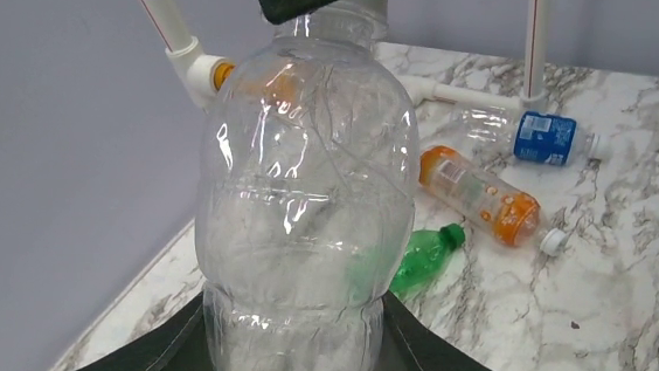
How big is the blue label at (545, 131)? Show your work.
Physical size ≈ 6.3 cm
Endpoints: (539, 161), (549, 115)
Size in pixels = √((549 − 539)² + (161 − 115)²) = 47 px
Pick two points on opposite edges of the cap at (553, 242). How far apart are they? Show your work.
Physical size ≈ 3.2 cm
Endpoints: (547, 254), (560, 229)
Size in pixels = √((560 − 547)² + (254 − 229)²) = 28 px
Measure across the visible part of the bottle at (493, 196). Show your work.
Physical size ≈ 6.3 cm
Endpoints: (477, 225), (503, 181)
Size in pixels = √((503 − 477)² + (225 − 181)²) = 51 px
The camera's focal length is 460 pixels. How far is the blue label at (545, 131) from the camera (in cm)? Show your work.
Depth = focal length × physical size ÷ size in pixels = 460 × 6.3 ÷ 47 = 61.7 cm
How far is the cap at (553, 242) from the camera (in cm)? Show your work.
Depth = focal length × physical size ÷ size in pixels = 460 × 3.2 ÷ 28 = 52.6 cm
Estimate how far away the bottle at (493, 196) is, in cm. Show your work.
Depth = focal length × physical size ÷ size in pixels = 460 × 6.3 ÷ 51 = 56.8 cm
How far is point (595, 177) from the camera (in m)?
0.609
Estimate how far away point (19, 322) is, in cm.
61.2
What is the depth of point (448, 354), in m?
0.092
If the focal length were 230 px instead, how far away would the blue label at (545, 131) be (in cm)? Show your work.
Depth = focal length × physical size ÷ size in pixels = 230 × 6.3 ÷ 47 = 30.8 cm
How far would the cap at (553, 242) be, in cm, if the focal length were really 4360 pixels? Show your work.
Depth = focal length × physical size ÷ size in pixels = 4360 × 3.2 ÷ 28 = 498.3 cm
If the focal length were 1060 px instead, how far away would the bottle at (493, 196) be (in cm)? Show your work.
Depth = focal length × physical size ÷ size in pixels = 1060 × 6.3 ÷ 51 = 130.9 cm
